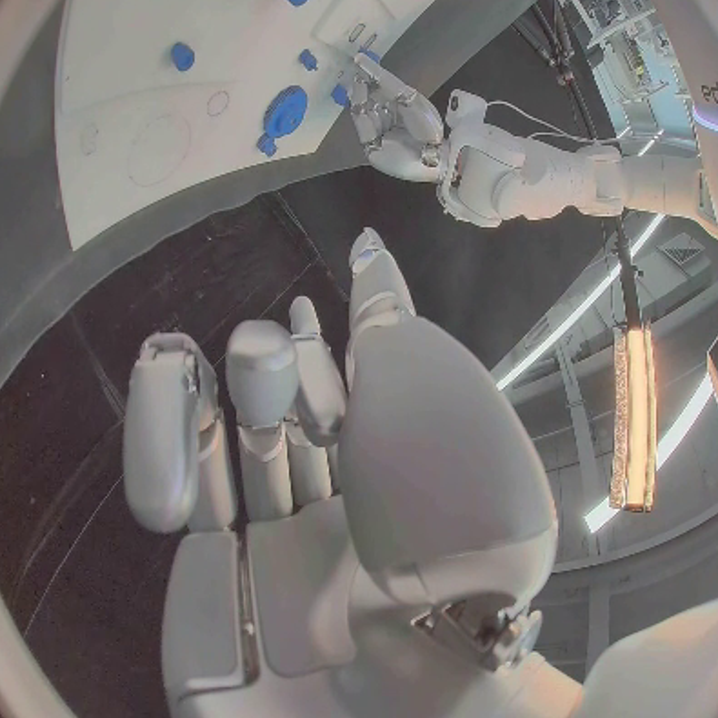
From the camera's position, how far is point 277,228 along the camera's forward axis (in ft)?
2.83

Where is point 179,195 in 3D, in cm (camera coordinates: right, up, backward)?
(-20.4, 14.3, -20.9)

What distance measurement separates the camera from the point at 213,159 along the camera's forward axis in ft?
0.69

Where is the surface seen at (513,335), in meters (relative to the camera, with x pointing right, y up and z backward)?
(0.845, 0.098, -1.179)

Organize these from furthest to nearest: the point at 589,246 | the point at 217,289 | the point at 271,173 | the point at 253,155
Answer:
the point at 589,246, the point at 217,289, the point at 271,173, the point at 253,155

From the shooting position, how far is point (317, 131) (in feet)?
1.11

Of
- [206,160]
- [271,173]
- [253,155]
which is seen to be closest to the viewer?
[206,160]

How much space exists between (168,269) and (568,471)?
3.28 metres

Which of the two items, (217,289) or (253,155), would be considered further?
(217,289)

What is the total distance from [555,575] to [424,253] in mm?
1758

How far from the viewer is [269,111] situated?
0.21m

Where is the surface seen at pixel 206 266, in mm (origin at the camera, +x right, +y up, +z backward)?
(-504, 237, -697)

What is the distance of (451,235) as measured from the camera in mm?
977

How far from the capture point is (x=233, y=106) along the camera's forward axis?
0.560 ft

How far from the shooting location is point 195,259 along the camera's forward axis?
2.192ft

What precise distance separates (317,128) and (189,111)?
24.9cm

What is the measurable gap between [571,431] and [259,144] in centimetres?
300.9

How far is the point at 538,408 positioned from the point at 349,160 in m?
2.97

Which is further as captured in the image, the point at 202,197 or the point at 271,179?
the point at 271,179

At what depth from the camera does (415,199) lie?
909 mm

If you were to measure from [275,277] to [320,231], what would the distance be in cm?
26.5

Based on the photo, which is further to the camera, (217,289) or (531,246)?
(531,246)

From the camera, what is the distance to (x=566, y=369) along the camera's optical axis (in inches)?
77.82
